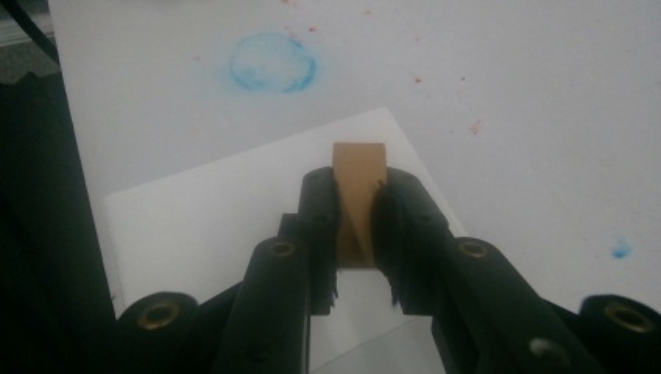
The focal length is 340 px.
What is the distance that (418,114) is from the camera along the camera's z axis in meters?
0.190

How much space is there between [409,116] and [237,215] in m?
0.107

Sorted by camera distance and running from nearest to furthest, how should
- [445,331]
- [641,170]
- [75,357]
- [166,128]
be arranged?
[445,331] → [75,357] → [166,128] → [641,170]

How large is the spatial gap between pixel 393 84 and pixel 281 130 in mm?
72

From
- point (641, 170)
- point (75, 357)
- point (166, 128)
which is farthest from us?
point (641, 170)

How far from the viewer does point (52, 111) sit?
0.167 m

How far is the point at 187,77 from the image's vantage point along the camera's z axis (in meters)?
0.184

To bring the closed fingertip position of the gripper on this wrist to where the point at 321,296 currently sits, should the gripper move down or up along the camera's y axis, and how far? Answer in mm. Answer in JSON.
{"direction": "down", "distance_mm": 18}

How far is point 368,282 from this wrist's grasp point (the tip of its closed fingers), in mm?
50

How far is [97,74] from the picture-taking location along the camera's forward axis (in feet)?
0.584

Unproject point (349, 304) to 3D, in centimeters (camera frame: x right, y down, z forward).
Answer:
(0.9, 5.0, 14.4)

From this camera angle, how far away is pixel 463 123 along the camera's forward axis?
19.1 cm

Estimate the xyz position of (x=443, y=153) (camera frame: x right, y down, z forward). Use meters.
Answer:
(0.061, -0.019, 0.182)

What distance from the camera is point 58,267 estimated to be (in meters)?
0.139

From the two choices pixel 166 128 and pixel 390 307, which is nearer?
pixel 390 307

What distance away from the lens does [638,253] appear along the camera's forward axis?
17.1 cm

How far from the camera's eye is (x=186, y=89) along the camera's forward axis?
0.592 feet

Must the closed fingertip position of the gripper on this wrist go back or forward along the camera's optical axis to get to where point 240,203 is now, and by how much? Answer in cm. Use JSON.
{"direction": "forward", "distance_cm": 4.5}

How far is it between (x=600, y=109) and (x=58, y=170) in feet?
0.989

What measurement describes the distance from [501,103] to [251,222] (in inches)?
6.29

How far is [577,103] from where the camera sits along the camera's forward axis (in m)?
0.208

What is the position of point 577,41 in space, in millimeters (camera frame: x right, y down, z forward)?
(172, -101, 232)

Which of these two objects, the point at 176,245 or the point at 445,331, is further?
the point at 176,245

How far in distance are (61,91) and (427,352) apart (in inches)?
8.55

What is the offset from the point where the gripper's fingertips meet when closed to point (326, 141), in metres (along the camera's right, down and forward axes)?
(-0.010, -0.033, 0.064)

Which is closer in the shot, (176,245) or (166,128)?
(176,245)

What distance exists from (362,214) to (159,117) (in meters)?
0.126
